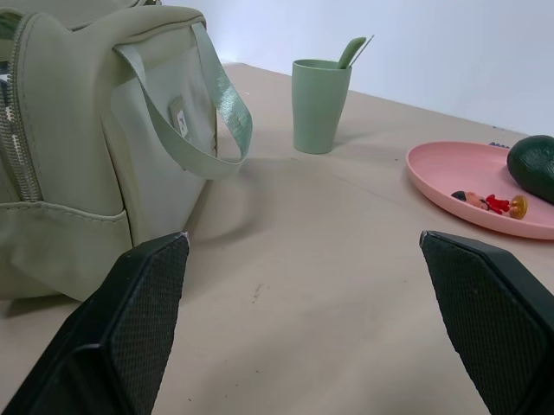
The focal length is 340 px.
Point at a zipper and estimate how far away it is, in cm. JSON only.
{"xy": [20, 146], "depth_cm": 14.6}
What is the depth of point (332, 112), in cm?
41.6
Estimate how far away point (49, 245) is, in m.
0.172
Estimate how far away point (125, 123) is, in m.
0.162
